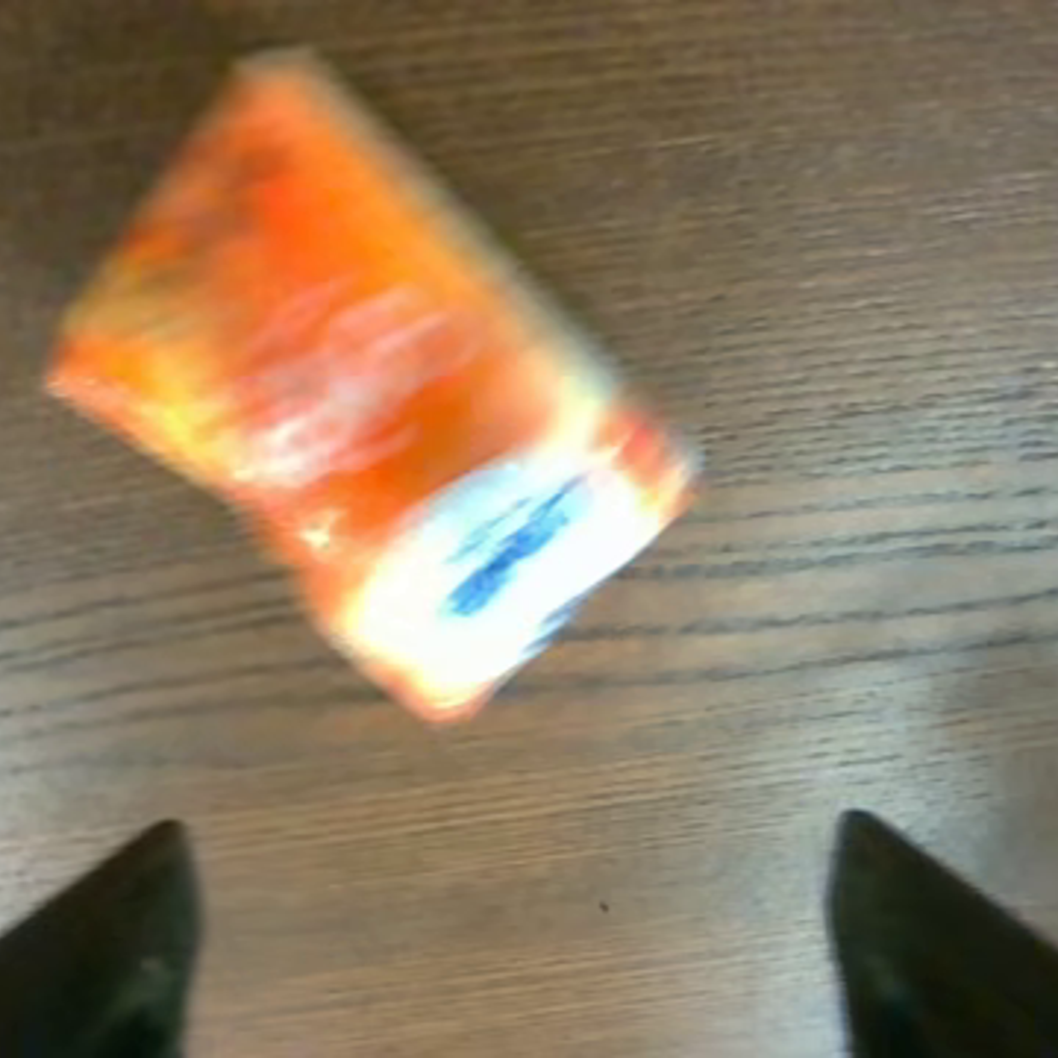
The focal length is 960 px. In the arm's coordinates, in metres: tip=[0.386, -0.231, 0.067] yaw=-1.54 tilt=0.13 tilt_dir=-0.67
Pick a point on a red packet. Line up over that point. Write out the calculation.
Red packet: at (318, 348)
Spot straight below the gripper: (489, 662)
Gap right in the picture ≈ -0.021 m
Gap up in the picture ≈ 0.045 m
Picture right, in the arm's axes = (cos(yaw), sin(yaw)) = (cos(-1.54), sin(-1.54)) = (0.031, -1.000)
Picture up, in the arm's axes = (-sin(yaw), cos(yaw)) = (1.000, 0.031)
Move = gap right × picture right + gap up × picture up = -0.021 × (0.031, -1.000) + 0.045 × (1.000, 0.031) = (0.044, 0.022) m
New position = tip + move = (0.386, -0.231) + (0.044, 0.022) = (0.430, -0.209) m
Distance to move = √(0.044² + 0.022²) = 0.049 m
Already lined up (within 0.02 m)? 0.049 ≥ 0.02, so no
